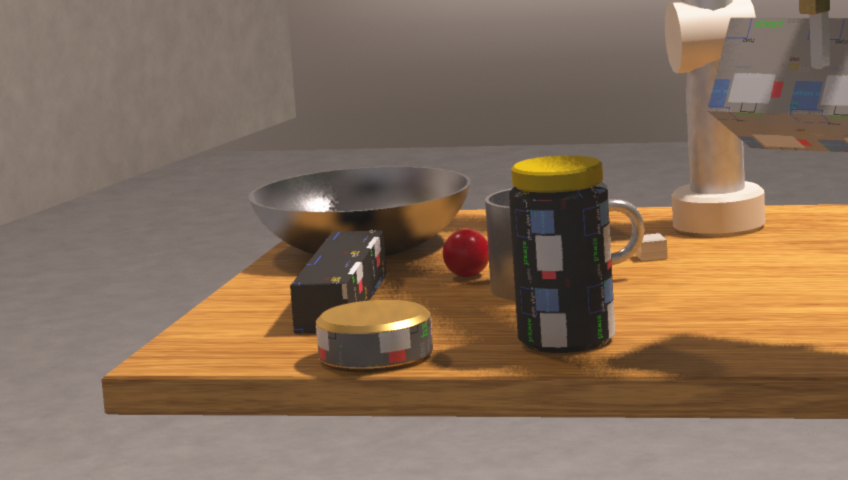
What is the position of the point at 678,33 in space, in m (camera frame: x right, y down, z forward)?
(0.217, -0.176, 2.222)

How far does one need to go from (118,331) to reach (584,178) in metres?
3.326

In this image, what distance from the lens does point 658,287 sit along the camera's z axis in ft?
6.839

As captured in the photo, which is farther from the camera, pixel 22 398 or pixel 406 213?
pixel 22 398

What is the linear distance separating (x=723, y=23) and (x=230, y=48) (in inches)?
196.45

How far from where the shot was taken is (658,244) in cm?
217.3

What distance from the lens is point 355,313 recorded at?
1922 mm

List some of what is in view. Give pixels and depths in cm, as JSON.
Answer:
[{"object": "box", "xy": [338, 276], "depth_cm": 202.5}, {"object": "jar", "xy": [561, 254], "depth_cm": 188.5}]

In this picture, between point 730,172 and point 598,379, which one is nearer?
point 598,379

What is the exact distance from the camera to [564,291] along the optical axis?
6.204 feet

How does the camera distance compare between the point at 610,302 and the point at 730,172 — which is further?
the point at 730,172

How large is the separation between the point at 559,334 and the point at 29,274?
3.901 m

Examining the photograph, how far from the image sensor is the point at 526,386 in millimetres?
1851

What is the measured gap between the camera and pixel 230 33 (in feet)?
23.395

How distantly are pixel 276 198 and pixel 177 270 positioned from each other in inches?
130.22

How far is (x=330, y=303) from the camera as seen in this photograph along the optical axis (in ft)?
6.587

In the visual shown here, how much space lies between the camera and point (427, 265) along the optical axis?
2.217m

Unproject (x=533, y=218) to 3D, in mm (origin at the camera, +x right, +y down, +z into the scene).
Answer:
(79, -16, 1886)
